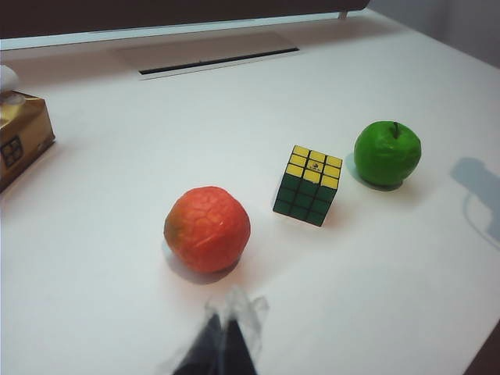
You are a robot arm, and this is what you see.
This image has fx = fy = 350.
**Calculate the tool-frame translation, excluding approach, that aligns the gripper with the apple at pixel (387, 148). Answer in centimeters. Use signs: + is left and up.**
-16, -9

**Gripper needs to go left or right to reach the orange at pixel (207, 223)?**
left

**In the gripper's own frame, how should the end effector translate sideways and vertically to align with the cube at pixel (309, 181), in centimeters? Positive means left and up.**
-6, -9

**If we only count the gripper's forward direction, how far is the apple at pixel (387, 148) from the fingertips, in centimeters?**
33

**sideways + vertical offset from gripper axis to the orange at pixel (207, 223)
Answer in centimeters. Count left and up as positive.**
3, -8

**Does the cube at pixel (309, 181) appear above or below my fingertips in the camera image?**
above

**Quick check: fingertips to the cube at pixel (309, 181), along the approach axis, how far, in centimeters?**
26

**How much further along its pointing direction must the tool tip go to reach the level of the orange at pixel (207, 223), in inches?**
7

